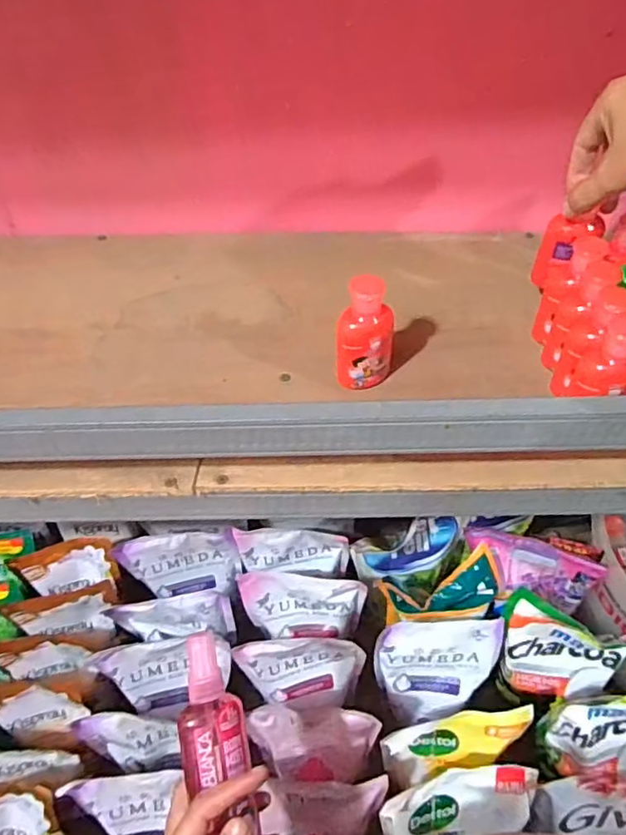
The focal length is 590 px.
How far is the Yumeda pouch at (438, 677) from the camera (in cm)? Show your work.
Opposite edges: (372, 656), (499, 656)
Physical span ≈ 13.5 cm
Apparent span = 499 − 372 = 127 px
Distance = focal length × physical span ÷ apparent span = 590 × 13.5 ÷ 127 = 62.7 cm
